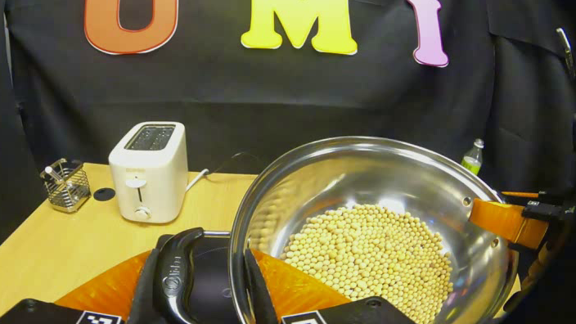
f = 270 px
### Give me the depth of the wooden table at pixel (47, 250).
around 28.0 cm

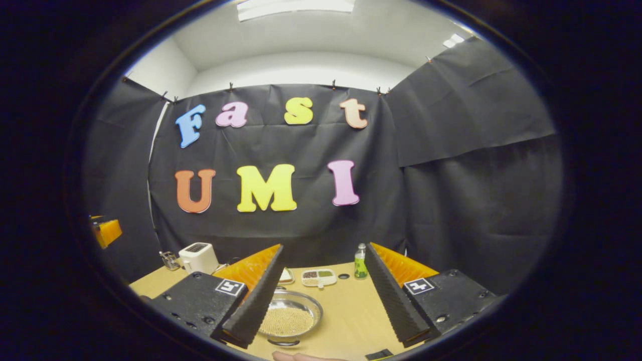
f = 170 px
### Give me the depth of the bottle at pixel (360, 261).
around 59.9 cm

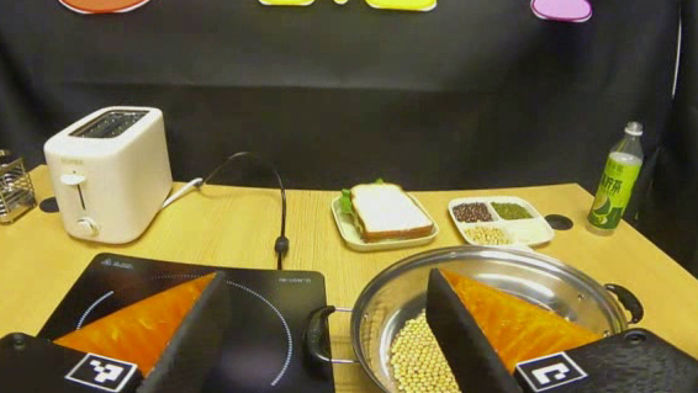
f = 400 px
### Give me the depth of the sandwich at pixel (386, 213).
around 55.6 cm

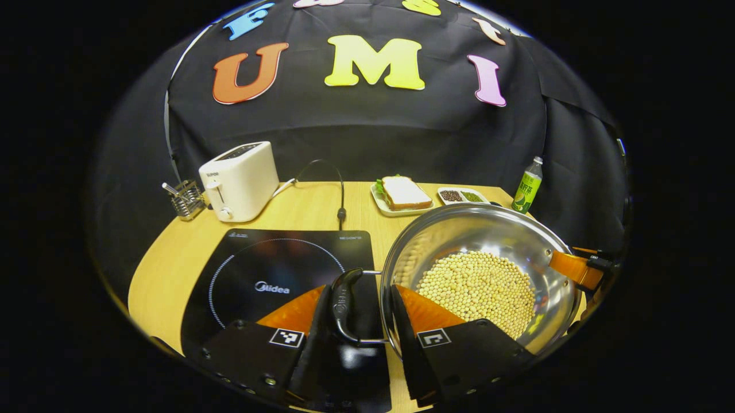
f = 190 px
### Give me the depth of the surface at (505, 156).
around 58.8 cm

